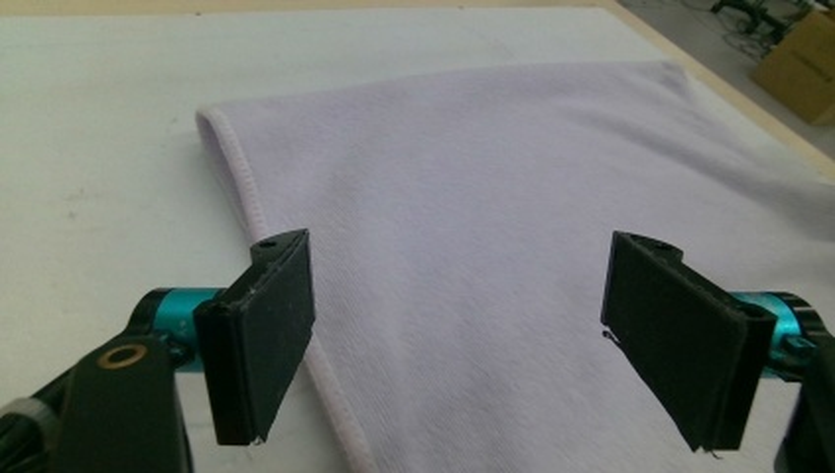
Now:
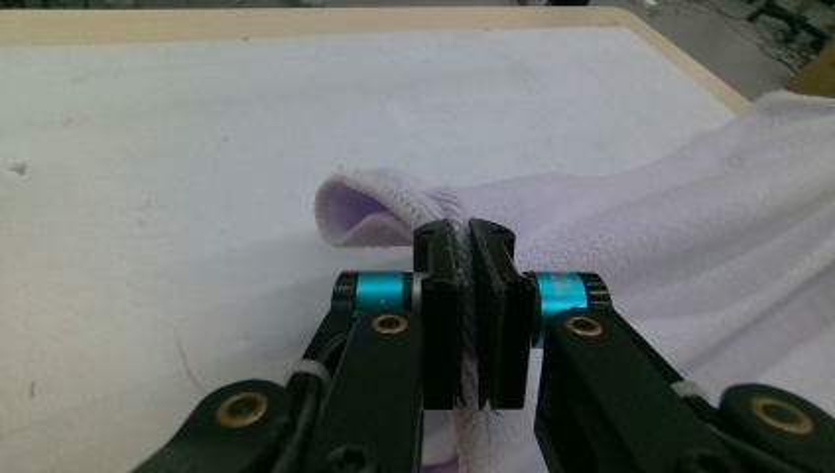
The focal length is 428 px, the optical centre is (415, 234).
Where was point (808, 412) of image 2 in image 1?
on the gripper
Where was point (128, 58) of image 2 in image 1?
[59, 31]
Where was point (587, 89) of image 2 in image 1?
[568, 69]
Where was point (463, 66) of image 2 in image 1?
[439, 44]
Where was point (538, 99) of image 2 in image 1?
[518, 78]
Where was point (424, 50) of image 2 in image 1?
[396, 27]
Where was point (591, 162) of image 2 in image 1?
[576, 142]
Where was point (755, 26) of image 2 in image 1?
[718, 17]
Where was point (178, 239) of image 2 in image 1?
[117, 233]
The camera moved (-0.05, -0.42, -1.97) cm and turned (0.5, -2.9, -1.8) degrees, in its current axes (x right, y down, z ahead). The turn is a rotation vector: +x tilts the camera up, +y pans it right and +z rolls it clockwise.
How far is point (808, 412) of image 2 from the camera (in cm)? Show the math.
Same point in image 1: it moves with the camera, so can't triangulate
Depth by eye ≈ 5.3 cm
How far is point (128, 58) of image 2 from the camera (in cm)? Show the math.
Same point in image 1: (59, 31)
Lens distortion: small
Corrected for the turn = (59, 31) rotated by (-0.5, 2.9, 1.8) degrees = (102, 33)
Shift in x = 102 - 128 = -26 px
Pixels from centre = 102 - 415 = -313 px
Depth = (focal length × move right - pixels from centre × move ahead) / shift = (428 × (-0.05) - (-313) × (-1.97)) / (-26) = (-21.4 - 616.61) / (-26) = -638.01 / (-26) = 24.5 cm
